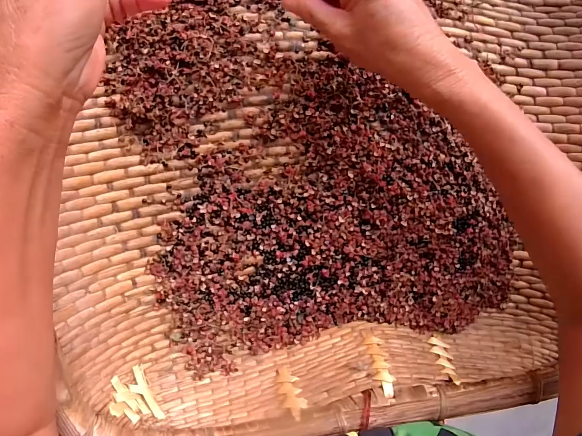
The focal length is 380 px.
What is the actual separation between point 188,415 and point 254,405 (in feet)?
0.20

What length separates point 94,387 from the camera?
25.5 cm

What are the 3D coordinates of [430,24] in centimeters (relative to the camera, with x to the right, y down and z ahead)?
(8.6, -11.9, 19.8)

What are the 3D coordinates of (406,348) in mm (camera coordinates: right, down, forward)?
(107, 113, 318)

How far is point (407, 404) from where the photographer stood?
26.4 centimetres

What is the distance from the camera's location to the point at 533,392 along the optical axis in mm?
252

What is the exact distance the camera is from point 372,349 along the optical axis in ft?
1.02

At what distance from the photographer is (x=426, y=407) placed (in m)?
0.26

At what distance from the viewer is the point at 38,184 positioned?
14.4 centimetres

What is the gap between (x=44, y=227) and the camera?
157 mm

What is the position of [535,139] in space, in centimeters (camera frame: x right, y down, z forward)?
(14.5, -5.3, 19.1)

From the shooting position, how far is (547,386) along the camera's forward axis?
0.25 meters

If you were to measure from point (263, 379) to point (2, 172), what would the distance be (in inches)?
10.88

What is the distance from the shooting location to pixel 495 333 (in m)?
0.35
